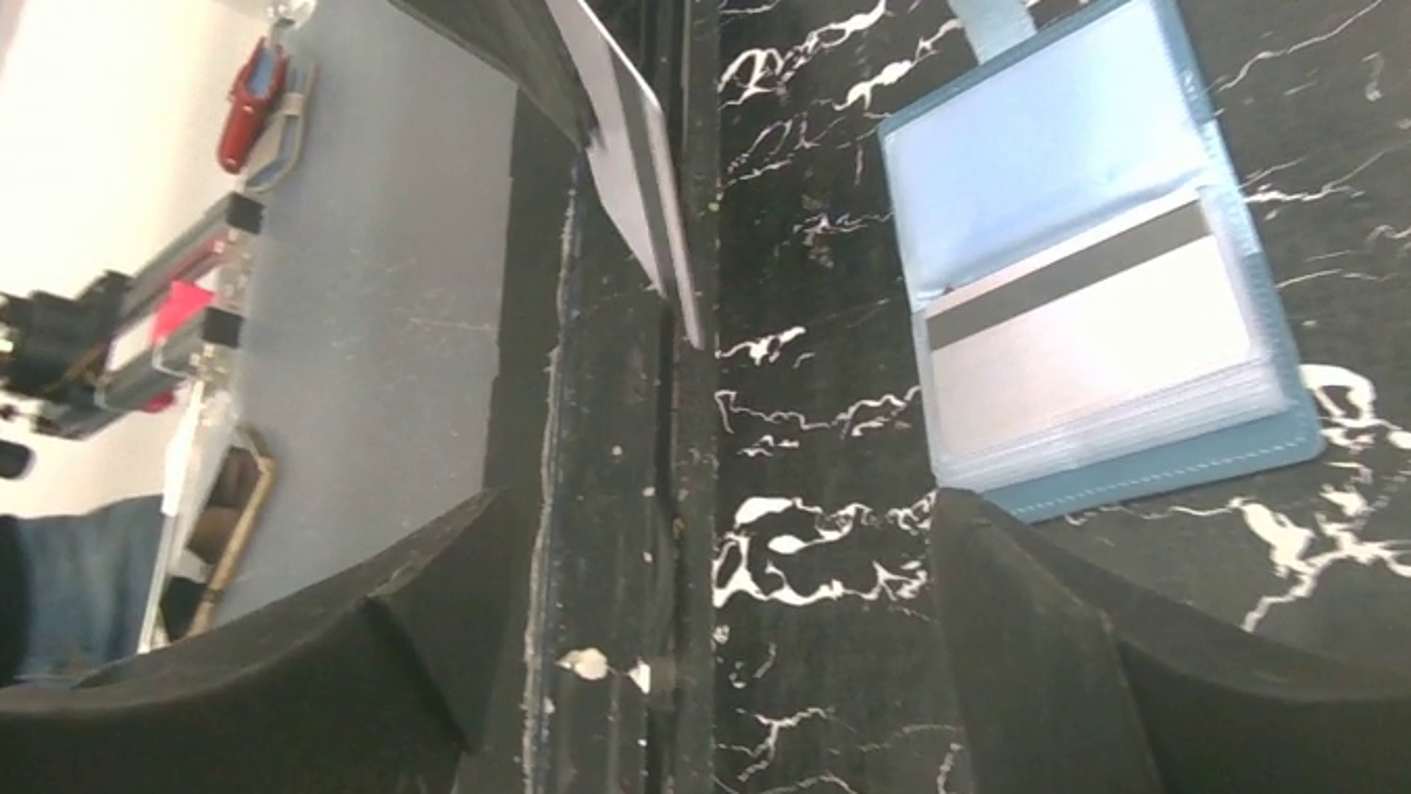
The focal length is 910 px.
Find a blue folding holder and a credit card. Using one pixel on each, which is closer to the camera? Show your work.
Blue folding holder: at (1041, 157), depth ≈ 28.4 cm
Credit card: at (632, 157), depth ≈ 20.1 cm
Compare the depths: 20.1 < 28.4
Answer: credit card
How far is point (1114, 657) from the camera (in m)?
0.080
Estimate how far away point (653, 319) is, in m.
0.409
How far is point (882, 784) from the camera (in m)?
0.276
